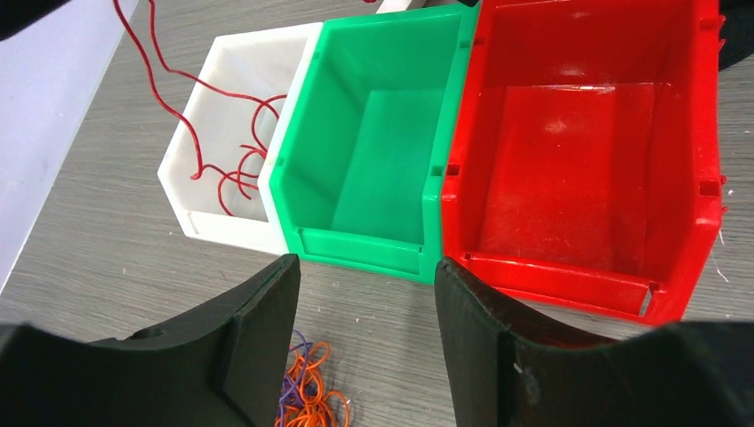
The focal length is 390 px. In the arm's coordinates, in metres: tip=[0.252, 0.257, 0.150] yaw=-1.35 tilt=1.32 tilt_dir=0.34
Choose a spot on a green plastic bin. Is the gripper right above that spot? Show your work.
Green plastic bin: at (356, 177)
Where the gripper would land: (448, 318)
Offset right in the picture ≈ -0.067 m
Offset up in the picture ≈ 0.122 m
Picture right, in the arm's axes = (cos(yaw), sin(yaw)) = (cos(-1.35), sin(-1.35)) = (0.219, -0.976)
Picture up, in the arm's axes = (-sin(yaw), cos(yaw)) = (0.976, 0.219)
Move = offset right × picture right + offset up × picture up = -0.067 × (0.219, -0.976) + 0.122 × (0.976, 0.219) = (0.104, 0.092) m
New position = tip + move = (0.252, 0.257) + (0.104, 0.092) = (0.356, 0.349) m
Distance to move = √(0.104² + 0.092²) = 0.139 m
Lined up (within 0.02 m)? 0.139 ≥ 0.02, so no
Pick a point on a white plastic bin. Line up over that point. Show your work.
White plastic bin: at (258, 61)
Where the gripper would land: (448, 318)
Offset right in the picture ≈ -0.143 m
Offset up in the picture ≈ 0.232 m
Picture right, in the arm's axes = (cos(yaw), sin(yaw)) = (cos(-1.35), sin(-1.35)) = (0.219, -0.976)
Picture up, in the arm's axes = (-sin(yaw), cos(yaw)) = (0.976, 0.219)
Move = offset right × picture right + offset up × picture up = -0.143 × (0.219, -0.976) + 0.232 × (0.976, 0.219) = (0.195, 0.190) m
New position = tip + move = (0.252, 0.257) + (0.195, 0.190) = (0.447, 0.447) m
Distance to move = √(0.195² + 0.190²) = 0.272 m
Lined up to begin with (within 0.02 m)? 0.272 ≥ 0.02, so no
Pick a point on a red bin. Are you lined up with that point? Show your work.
Red bin: at (582, 199)
Where the gripper would land: (448, 318)
Offset right in the picture ≈ 0.097 m
Offset up in the picture ≈ 0.070 m
Picture right, in the arm's axes = (cos(yaw), sin(yaw)) = (cos(-1.35), sin(-1.35)) = (0.219, -0.976)
Picture up, in the arm's axes = (-sin(yaw), cos(yaw)) = (0.976, 0.219)
Move = offset right × picture right + offset up × picture up = 0.097 × (0.219, -0.976) + 0.070 × (0.976, 0.219) = (0.090, -0.079) m
New position = tip + move = (0.252, 0.257) + (0.090, -0.079) = (0.342, 0.178) m
Distance to move = √(0.090² + (-0.079)²) = 0.120 m
Lined up (within 0.02 m)? 0.120 ≥ 0.02, so no
